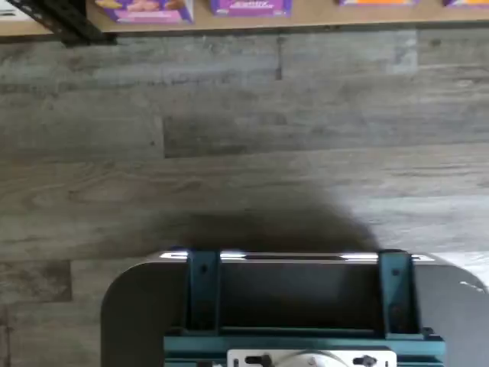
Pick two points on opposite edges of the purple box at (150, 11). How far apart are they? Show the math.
Real size ≈ 14.4 cm
Edge pixels: (105, 11), (192, 11)
Size in the image = 192 - 105 = 87 px
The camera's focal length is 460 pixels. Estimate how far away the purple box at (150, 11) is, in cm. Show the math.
Distance = focal length × real size / size in the image = 460 × 14.4 / 87 = 76.1 cm
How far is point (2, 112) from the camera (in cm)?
92.9
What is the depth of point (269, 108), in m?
0.912
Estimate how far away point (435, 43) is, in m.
0.903
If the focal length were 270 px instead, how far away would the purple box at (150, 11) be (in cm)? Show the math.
Distance = focal length × real size / size in the image = 270 × 14.4 / 87 = 44.7 cm
